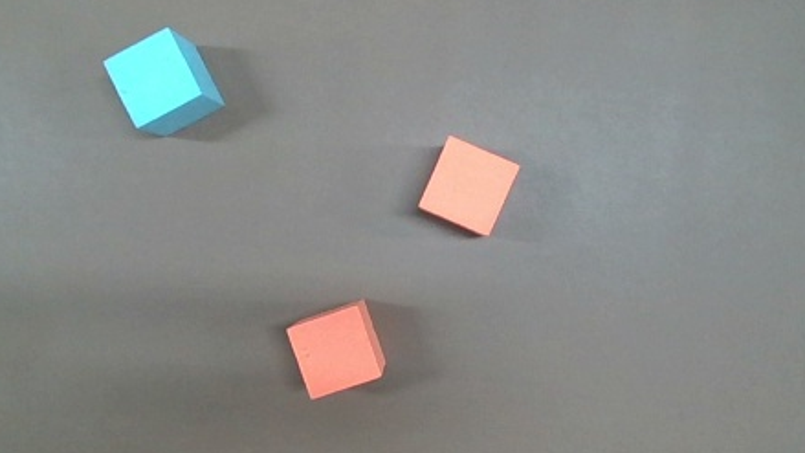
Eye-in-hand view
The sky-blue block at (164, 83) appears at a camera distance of 54.6 cm.
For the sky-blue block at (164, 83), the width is 6.9 cm.
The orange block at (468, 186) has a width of 5.8 cm.
